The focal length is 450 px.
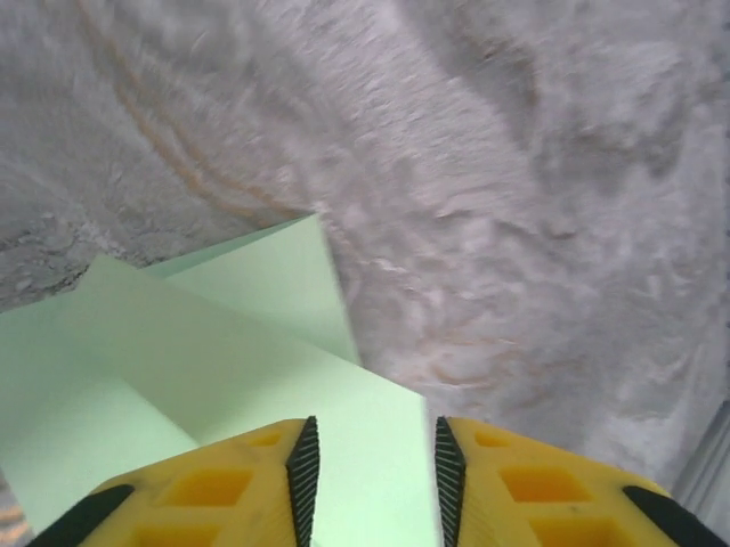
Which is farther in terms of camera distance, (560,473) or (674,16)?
(674,16)

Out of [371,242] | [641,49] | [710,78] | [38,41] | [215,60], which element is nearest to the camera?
[38,41]

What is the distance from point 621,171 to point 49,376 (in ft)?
1.066

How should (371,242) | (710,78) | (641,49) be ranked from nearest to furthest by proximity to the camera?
(371,242)
(641,49)
(710,78)

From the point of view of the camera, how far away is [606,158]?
0.282 metres

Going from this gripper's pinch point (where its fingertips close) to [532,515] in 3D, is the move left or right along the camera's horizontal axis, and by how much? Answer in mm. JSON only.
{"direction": "right", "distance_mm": 19}

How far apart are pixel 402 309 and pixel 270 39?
100 millimetres

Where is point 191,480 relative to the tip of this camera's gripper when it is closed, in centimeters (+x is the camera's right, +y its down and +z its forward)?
(-2.9, -0.3, -2.5)

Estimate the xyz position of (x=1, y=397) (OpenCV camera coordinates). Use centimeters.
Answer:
(-7.7, 2.6, 9.3)

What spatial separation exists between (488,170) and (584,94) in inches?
4.32

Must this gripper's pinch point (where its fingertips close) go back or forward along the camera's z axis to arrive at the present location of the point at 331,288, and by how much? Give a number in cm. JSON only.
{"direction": "forward", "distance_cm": 5.4}

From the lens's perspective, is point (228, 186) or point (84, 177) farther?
point (228, 186)

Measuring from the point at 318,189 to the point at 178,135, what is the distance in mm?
44

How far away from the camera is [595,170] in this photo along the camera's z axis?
27.3 centimetres

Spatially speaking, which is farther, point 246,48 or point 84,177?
point 246,48

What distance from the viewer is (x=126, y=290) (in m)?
0.107

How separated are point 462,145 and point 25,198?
0.151 metres

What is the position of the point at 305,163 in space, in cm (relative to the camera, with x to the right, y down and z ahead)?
(-2.0, -3.4, 13.9)

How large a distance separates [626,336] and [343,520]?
0.840 feet

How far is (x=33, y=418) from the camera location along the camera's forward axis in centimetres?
9.7

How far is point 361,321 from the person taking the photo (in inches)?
6.14

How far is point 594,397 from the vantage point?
28.6 centimetres

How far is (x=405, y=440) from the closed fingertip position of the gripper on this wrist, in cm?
8.6

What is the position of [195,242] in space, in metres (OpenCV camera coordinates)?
(-0.046, -0.008, 0.118)

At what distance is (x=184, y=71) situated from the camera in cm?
11.4

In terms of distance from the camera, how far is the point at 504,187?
0.210m

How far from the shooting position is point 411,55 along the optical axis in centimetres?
16.7
